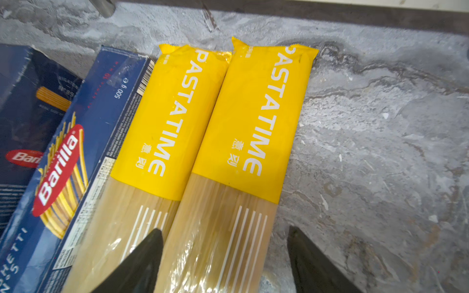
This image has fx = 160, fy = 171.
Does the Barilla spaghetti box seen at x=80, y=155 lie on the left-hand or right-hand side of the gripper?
left
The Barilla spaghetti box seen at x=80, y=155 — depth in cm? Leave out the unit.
15.6
